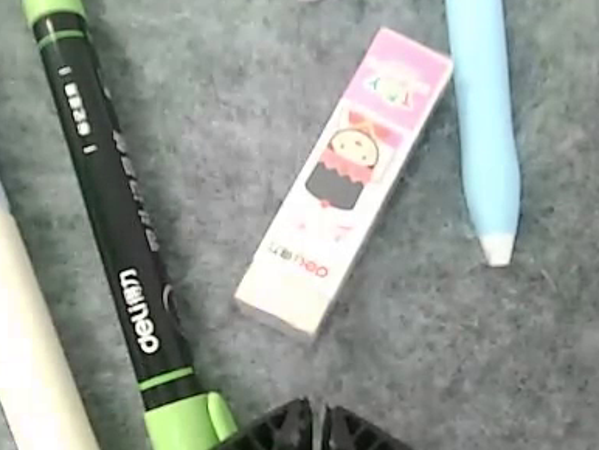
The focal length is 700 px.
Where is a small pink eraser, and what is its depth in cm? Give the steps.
Pixel: (318, 231)
Endpoints: (271, 321), (417, 44)
Apparent size = sqrt((417 - 271)^2 + (321 - 44)^2) = 313 px
True size: about 5.9 cm
Depth = focal length * true size / apparent size = 700 * 5.9 / 313 = 13.2 cm
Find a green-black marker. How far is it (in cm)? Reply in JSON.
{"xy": [188, 418], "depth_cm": 12.4}
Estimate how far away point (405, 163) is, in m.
0.143
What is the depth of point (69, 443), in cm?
12.0
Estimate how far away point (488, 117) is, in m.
0.137
